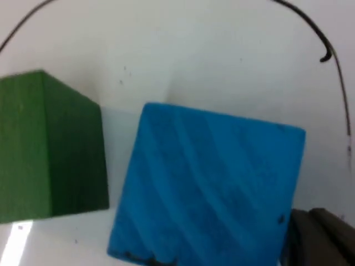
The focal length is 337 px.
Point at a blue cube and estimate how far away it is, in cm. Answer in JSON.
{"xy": [205, 189], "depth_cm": 9.9}
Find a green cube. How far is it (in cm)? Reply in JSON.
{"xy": [50, 143], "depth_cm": 11.1}
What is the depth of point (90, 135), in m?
0.14
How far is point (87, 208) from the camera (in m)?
0.13
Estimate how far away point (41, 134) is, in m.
0.11
